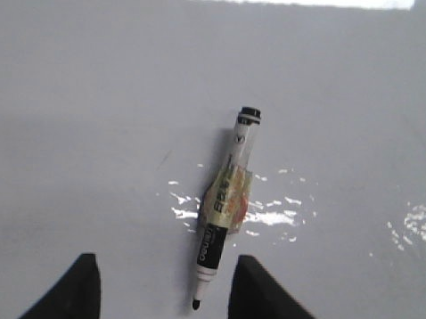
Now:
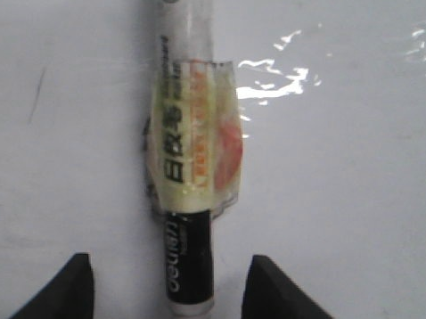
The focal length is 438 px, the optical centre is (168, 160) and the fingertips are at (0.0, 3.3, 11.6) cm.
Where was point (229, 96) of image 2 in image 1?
[248, 186]
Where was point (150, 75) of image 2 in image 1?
[215, 167]
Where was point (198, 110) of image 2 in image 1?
[236, 185]
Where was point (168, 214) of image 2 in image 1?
[209, 224]
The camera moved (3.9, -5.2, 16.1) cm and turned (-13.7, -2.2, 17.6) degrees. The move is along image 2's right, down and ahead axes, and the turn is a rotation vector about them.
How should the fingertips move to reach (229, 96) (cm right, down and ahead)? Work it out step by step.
Match in image 1: (248, 186)
Lens distortion: small
Corrected for the turn = (248, 186) rotated by (13.7, 2.2, -17.6) degrees = (255, 53)
Disparity in y = 53 - 96 = -43 px
Pixels from centre = 53 - 160 = -107 px
Depth = (focal length · move down - pixels from centre · move ahead) / disparity = (438 · (-5.2) - (-107) · 16.1) / (-43) = (-2277.6 - (-1722.7)) / (-43) = -554.9 / (-43) = 12.9 cm
Right of the camera = (x - centre x) · depth / focal length = (229 - 168) · 12.9 / 438 = 1.8 cm
Down from the camera = (y - centre y) · depth / focal length = (96 - 160) · 12.9 / 438 = -1.9 cm
From the fingertips = (right, down, depth) - fingertips = (1.8, -1.9, 12.9) - (0.0, 3.3, 11.6) = (1.8, -5.2, 1.3) cm
Between the fingers? no
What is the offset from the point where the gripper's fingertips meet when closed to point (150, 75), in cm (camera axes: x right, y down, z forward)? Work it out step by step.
Match in image 1: (215, 167)
Lens distortion: small
Corrected for the turn = (215, 167) rotated by (13.7, 2.2, -17.6) degrees = (217, 44)
Disparity in x = 217 - 150 = 67 px
Pixels from centre = 217 - 168 = 49 px
Depth = (focal length · move right - pixels from centre · move ahead) / disparity = (438 · 3.9 - 49 · 16.1) / 67 = (1708.2 - 788.9) / 67 = 919.3 / 67 = 13.7 cm
Right of the camera = (x - centre x) · depth / focal length = (150 - 168) · 13.7 / 438 = -0.6 cm
Down from the camera = (y - centre y) · depth / focal length = (75 - 160) · 13.7 / 438 = -2.7 cm
From the fingertips = (right, down, depth) - fingertips = (-0.6, -2.7, 13.7) - (0.0, 3.3, 11.6) = (-0.6, -6.0, 2.1) cm
Between the fingers? no
